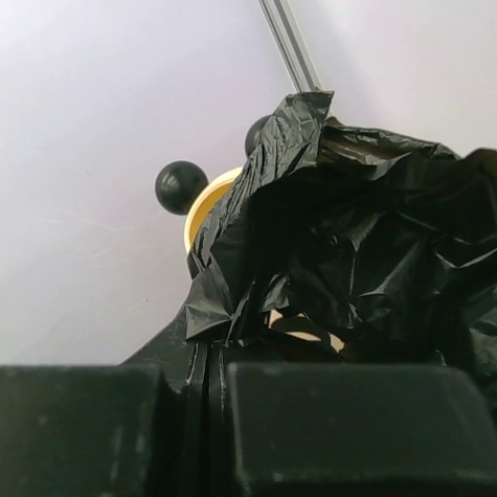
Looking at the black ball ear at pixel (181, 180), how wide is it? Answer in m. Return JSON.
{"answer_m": 0.061}
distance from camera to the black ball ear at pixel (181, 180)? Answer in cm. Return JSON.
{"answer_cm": 53.8}
